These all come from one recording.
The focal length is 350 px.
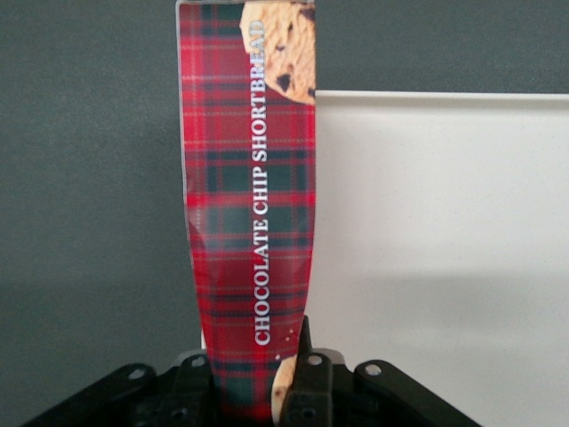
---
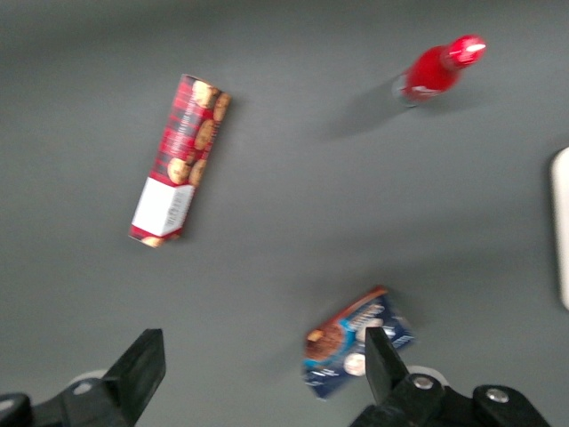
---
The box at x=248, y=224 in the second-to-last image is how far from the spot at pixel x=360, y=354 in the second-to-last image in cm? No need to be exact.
16cm

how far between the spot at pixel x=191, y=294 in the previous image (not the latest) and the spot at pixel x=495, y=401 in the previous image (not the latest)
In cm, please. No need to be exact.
20cm

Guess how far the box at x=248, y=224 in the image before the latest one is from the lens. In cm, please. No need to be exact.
9cm

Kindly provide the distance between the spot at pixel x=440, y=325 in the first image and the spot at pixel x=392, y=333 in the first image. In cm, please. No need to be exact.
3cm

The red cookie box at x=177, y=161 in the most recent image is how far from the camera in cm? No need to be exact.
42cm

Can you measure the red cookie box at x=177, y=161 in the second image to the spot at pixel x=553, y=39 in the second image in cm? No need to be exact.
51cm

